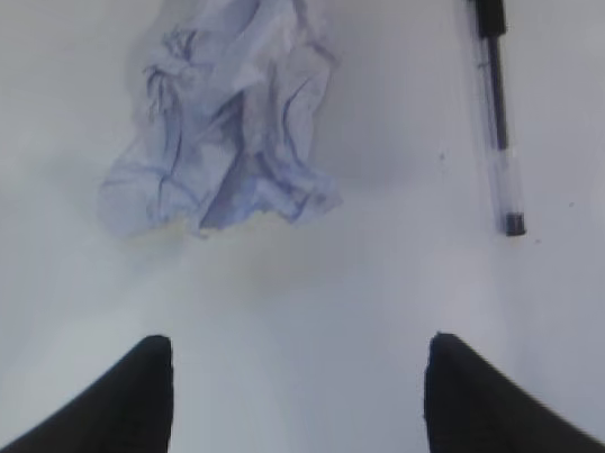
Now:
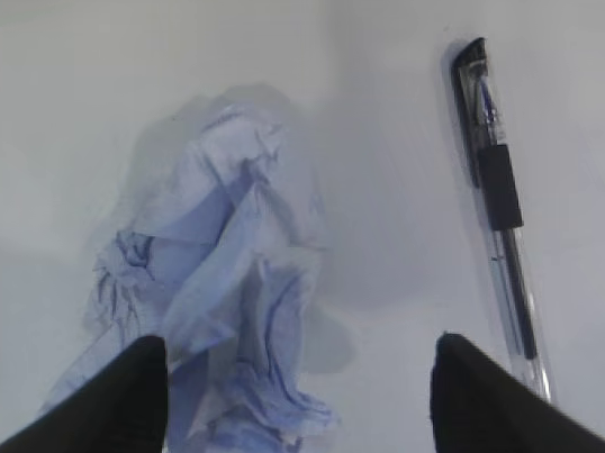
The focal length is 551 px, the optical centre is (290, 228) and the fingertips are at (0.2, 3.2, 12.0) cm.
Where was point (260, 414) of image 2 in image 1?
[275, 170]
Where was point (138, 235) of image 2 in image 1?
[183, 33]
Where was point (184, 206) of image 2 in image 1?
[221, 2]
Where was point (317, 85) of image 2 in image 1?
out of view
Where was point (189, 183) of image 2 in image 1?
out of view
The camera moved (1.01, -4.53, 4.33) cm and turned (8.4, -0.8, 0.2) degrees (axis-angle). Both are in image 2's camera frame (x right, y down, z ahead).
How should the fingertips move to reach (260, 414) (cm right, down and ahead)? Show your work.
In image 1: (275, 170)
Lens distortion: small
Corrected for the turn = (275, 170) rotated by (-8.4, 0.8, -0.2) degrees = (283, 251)
Disparity in y = 251 - 414 = -163 px
Pixels from centre = 251 - 228 = 23 px
Depth = (focal length * move down - pixels from centre * move ahead) / disparity = (551 * (-4.53) - 23 * 4.33) / (-163) = (-2496.03 - 99.59) / (-163) = -2595.62 / (-163) = 15.9 cm
Right of the camera = (x - centre x) * depth / focal length = (260 - 290) * 15.9 / 551 = -0.9 cm
Down from the camera = (y - centre y) * depth / focal length = (414 - 228) * 15.9 / 551 = 5.4 cm
From the fingertips = (right, down, depth) - fingertips = (-0.9, 5.4, 15.9) - (0.2, 3.2, 12.0) = (-1.1, 2.2, 3.9) cm
Between the fingers? no
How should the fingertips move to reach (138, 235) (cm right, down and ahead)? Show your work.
In image 1: (183, 33)
Lens distortion: small
Corrected for the turn = (183, 33) rotated by (-8.4, 0.8, -0.2) degrees = (194, 121)
Disparity in y = 121 - 235 = -114 px
Pixels from centre = 121 - 228 = -107 px
Depth = (focal length * move down - pixels from centre * move ahead) / disparity = (551 * (-4.53) - (-107) * 4.33) / (-114) = (-2496.03 - (-463.31)) / (-114) = -2032.72 / (-114) = 17.8 cm
Right of the camera = (x - centre x) * depth / focal length = (138 - 290) * 17.8 / 551 = -4.9 cm
Down from the camera = (y - centre y) * depth / focal length = (235 - 228) * 17.8 / 551 = 0.2 cm
From the fingertips = (right, down, depth) - fingertips = (-4.9, 0.2, 17.8) - (0.2, 3.2, 12.0) = (-5.1, -3.0, 5.8) cm
Between the fingers? no
